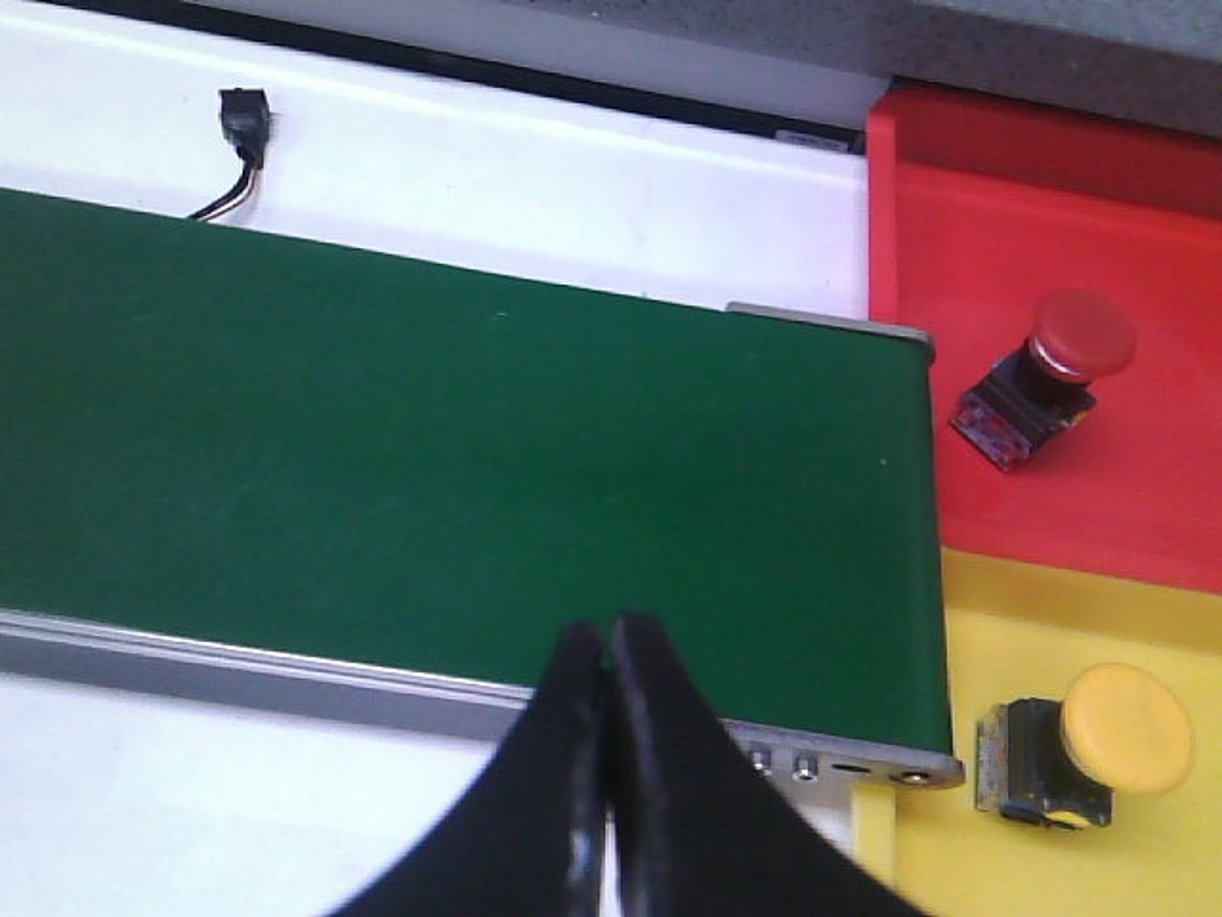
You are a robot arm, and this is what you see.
need width of the yellow button at 1079,746
Reply in plain English.
My estimate is 3.8cm.
need distance the yellow tray at 1146,633 to the yellow button at 1079,746
Reply in plain English.
I'd say 11.7cm.
Which would the camera see as farther away: the red tray at 1125,211 or the red button at 1047,375? Reply in plain English.
It's the red tray.
